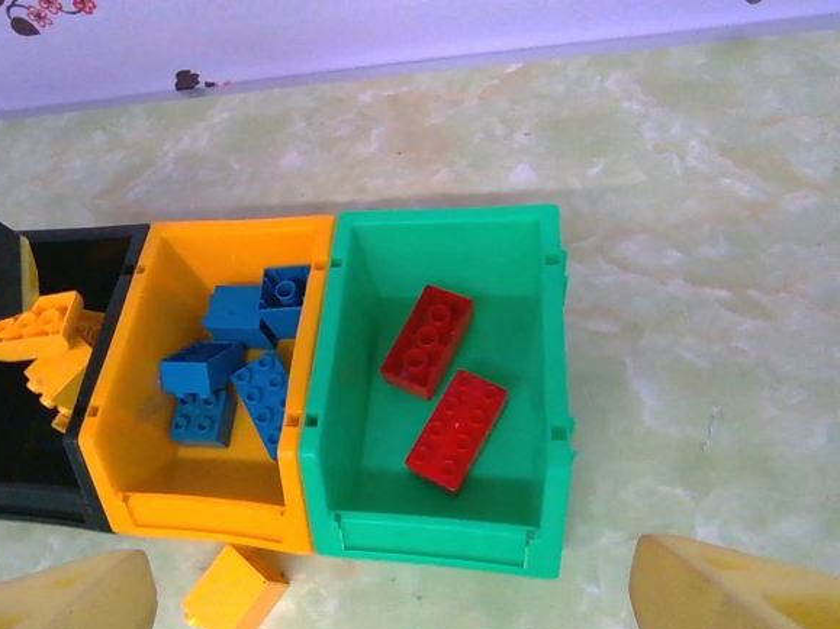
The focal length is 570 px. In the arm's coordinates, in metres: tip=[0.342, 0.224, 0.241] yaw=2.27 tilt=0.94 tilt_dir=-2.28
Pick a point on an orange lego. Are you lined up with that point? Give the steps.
Orange lego: pixel (238, 590)
Spot straight below the gripper: (488, 619)
Error right in the image ≈ -0.123 m
Error up in the image ≈ 0.015 m
Image right, in the arm's axes = (cos(yaw), sin(yaw)) = (cos(2.27), sin(2.27)) = (-0.644, 0.765)
Image up, in the arm's axes = (-sin(yaw), cos(yaw)) = (-0.765, -0.644)
Move = error right * image right + error up * image up = -0.123 * (-0.644, 0.765) + 0.015 * (-0.765, -0.644) = (0.068, -0.104) m
Target = tip + move = (0.342, 0.224) + (0.068, -0.104) = (0.410, 0.120) m
Distance to move = sqrt(0.068^2 + (-0.104)^2) = 0.124 m
Lined up (within 0.02 m)? 0.124 >= 0.02, so no
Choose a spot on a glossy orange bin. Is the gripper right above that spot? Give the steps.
Glossy orange bin: pixel (232, 254)
Spot straight below the gripper: (488, 619)
Error right in the image ≈ -0.132 m
Error up in the image ≈ 0.208 m
Image right, in the arm's axes = (cos(yaw), sin(yaw)) = (cos(2.27), sin(2.27)) = (-0.644, 0.765)
Image up, in the arm's axes = (-sin(yaw), cos(yaw)) = (-0.765, -0.644)
Move = error right * image right + error up * image up = -0.132 * (-0.644, 0.765) + 0.208 * (-0.765, -0.644) = (-0.074, -0.235) m
Target = tip + move = (0.342, 0.224) + (-0.074, -0.235) = (0.268, -0.011) m
Distance to move = sqrt((-0.074)^2 + (-0.235)^2) = 0.246 m
Lined up (within 0.02 m)? 0.246 >= 0.02, so no
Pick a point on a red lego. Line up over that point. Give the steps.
Red lego: pixel (422, 351)
Spot straight below the gripper: (488, 619)
Error right in the image ≈ -0.022 m
Error up in the image ≈ 0.144 m
Image right, in the arm's axes = (cos(yaw), sin(yaw)) = (cos(2.27), sin(2.27)) = (-0.644, 0.765)
Image up, in the arm's axes = (-sin(yaw), cos(yaw)) = (-0.765, -0.644)
Move = error right * image right + error up * image up = -0.022 * (-0.644, 0.765) + 0.144 * (-0.765, -0.644) = (-0.096, -0.110) m
Target = tip + move = (0.342, 0.224) + (-0.096, -0.110) = (0.246, 0.114) m
Distance to move = sqrt((-0.096)^2 + (-0.110)^2) = 0.146 m
Lined up before moving (within 0.02 m)? 0.146 >= 0.02, so no
